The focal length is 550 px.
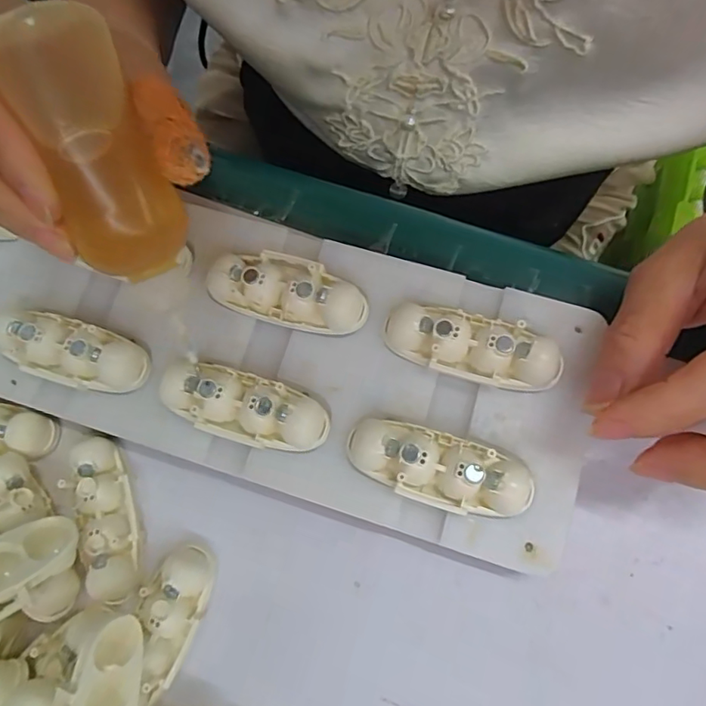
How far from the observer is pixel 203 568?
0.662 ft

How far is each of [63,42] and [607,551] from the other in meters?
0.241

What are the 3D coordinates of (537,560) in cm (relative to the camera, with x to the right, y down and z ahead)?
(6.2, 7.0, 18.9)

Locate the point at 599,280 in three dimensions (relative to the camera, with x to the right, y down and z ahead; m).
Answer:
(0.104, -0.031, 0.239)

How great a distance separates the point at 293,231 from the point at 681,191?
37.6cm

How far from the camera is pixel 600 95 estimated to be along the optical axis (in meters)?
0.255

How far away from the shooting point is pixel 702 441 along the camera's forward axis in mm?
160

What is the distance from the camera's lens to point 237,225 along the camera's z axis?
0.734 ft

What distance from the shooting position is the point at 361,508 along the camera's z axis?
0.647 ft

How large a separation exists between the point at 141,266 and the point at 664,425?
15.9 centimetres

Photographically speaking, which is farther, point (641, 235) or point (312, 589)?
point (641, 235)

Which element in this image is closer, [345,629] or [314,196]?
[345,629]

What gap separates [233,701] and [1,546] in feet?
0.325

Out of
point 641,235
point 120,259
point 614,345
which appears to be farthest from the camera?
point 641,235

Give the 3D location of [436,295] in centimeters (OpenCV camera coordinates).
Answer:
(3.2, -2.2, 21.5)

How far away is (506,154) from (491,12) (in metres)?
0.065

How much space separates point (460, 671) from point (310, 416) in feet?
0.347

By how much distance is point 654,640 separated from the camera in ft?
0.655

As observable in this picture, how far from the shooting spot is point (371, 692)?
0.651 feet

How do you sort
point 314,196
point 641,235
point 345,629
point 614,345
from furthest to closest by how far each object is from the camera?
point 641,235 → point 314,196 → point 345,629 → point 614,345

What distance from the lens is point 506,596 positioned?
20.4 centimetres

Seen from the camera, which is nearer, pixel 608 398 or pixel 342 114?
pixel 608 398

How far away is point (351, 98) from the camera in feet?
0.843
